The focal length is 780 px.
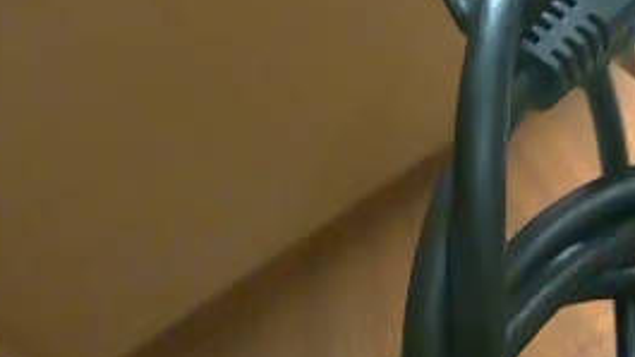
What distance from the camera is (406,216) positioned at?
2.746 feet

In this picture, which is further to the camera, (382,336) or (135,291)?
(135,291)

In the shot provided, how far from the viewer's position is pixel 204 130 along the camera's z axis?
0.909 m

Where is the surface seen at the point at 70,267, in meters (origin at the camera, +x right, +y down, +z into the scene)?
(-0.282, 0.102, 0.990)

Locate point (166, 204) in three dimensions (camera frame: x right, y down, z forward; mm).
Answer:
(-168, 29, 951)

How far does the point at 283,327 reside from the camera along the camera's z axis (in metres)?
0.824

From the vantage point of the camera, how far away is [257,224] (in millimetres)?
956

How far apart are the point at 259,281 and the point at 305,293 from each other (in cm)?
11.2

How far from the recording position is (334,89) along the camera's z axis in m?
0.884

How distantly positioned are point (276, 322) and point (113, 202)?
25.1cm

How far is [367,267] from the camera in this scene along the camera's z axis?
0.804 metres

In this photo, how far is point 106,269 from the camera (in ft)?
3.247

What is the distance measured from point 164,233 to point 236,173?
0.115m

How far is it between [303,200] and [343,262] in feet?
0.395

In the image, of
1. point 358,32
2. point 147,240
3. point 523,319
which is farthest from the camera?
point 147,240

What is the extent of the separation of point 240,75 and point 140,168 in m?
0.161

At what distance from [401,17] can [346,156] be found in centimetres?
17.6

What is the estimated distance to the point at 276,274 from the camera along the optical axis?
36.83 inches

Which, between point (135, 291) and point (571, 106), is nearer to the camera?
point (571, 106)

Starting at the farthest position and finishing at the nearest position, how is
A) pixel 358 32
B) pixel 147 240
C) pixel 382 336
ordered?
pixel 147 240, pixel 358 32, pixel 382 336

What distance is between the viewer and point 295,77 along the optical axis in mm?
880

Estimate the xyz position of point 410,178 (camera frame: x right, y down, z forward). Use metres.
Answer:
(0.110, 0.000, 0.896)
